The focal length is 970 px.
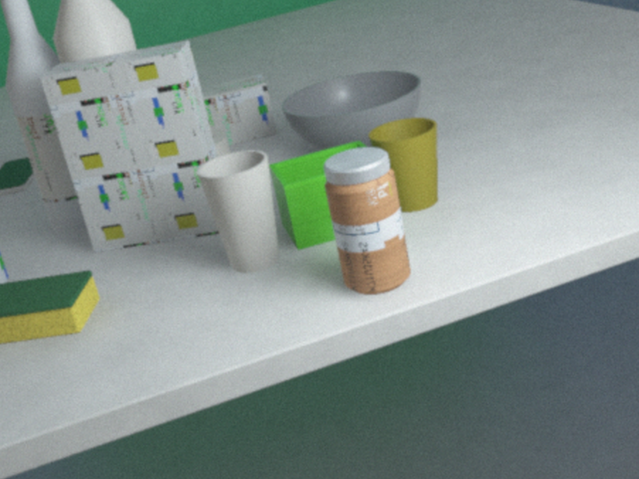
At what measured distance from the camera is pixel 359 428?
6.292 ft

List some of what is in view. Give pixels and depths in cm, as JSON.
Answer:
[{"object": "jar", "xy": [367, 220], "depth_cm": 84.7}, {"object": "phone", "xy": [9, 179], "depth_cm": 142.1}, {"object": "cup", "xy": [242, 209], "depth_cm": 94.3}]

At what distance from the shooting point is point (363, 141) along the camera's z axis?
3.890 feet

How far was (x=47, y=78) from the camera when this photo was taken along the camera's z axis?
1.028 metres

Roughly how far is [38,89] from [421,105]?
21.31 inches

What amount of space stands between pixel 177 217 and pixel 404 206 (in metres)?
0.254

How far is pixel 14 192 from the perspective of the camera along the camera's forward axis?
4.525ft

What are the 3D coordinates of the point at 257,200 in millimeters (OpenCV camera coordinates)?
(-61, -38, 945)

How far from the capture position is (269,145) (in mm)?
1354

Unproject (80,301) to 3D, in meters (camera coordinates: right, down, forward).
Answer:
(-0.231, 0.059, 0.935)

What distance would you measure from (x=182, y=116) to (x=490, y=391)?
112.1 cm

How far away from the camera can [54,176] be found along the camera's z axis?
1.161 metres

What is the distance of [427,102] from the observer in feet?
4.569

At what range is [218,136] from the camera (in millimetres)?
1269
